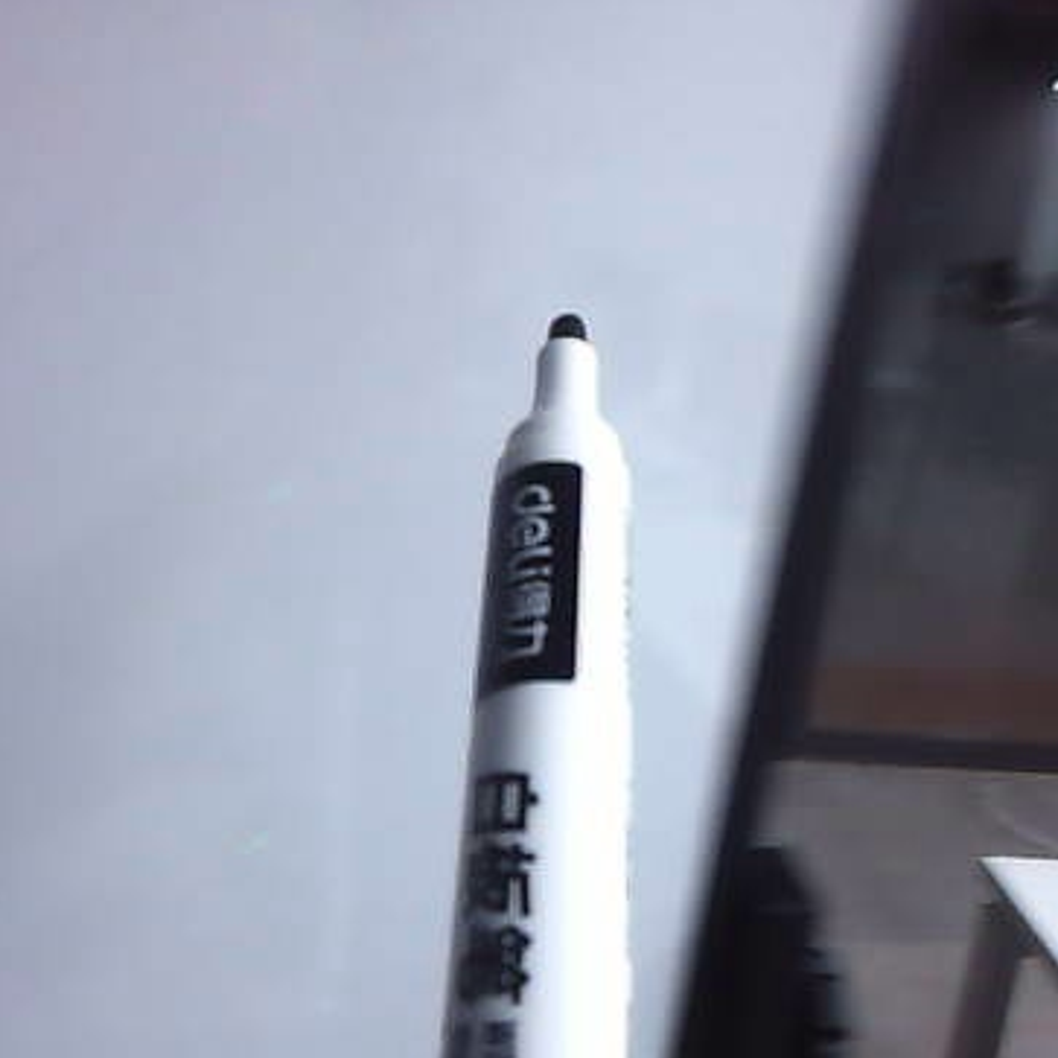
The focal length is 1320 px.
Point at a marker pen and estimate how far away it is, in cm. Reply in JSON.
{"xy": [534, 1056], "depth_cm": 9.2}
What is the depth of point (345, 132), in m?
0.326
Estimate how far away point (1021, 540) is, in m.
3.367
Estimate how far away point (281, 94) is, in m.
0.322
